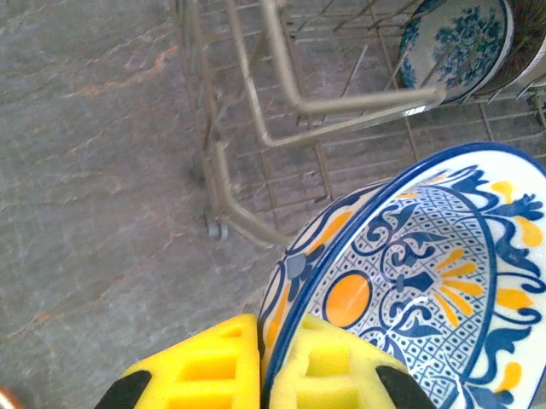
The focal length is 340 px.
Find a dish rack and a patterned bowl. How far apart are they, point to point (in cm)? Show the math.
Dish rack: at (325, 142), depth ≈ 37.3 cm
Patterned bowl: at (459, 38), depth ≈ 36.1 cm
Gap across the image ≈ 18.2 cm
Depth gap = 37.3 - 36.1 = 1.2 cm
Straight-line distance = √(gap across the image² + depth gap²) = √(18.2² + 1.2²) = 18.2 cm
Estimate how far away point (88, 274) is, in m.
0.29
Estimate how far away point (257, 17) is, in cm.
38.3
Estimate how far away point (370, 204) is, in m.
0.07
